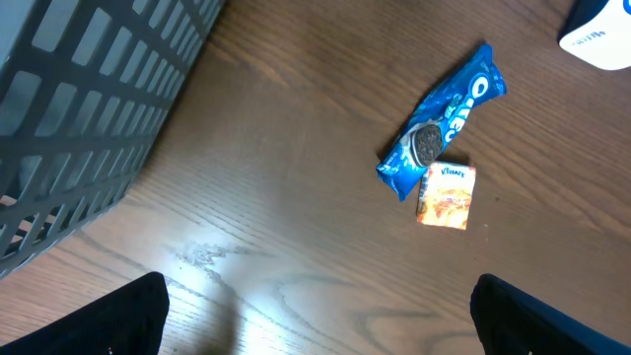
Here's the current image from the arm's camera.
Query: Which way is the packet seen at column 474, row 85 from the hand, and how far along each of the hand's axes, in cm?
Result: Right: 16.7 cm, up: 1.2 cm, forward: 27.6 cm
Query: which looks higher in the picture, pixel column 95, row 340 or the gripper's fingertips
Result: The gripper's fingertips
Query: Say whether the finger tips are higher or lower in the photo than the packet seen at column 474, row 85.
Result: Lower
